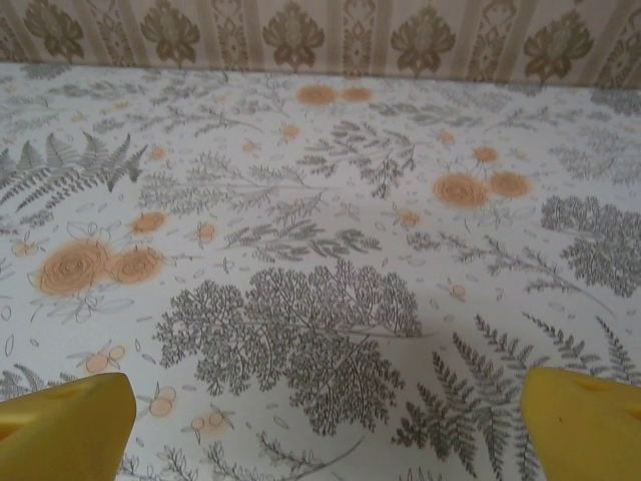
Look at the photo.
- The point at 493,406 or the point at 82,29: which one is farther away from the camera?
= point at 82,29
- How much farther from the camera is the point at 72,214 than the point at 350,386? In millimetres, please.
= 82
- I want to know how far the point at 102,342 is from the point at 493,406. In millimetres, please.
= 219
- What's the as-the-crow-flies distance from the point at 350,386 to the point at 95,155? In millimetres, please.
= 289
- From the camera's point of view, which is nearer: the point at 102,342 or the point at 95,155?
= point at 102,342
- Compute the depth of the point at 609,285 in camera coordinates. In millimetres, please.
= 248
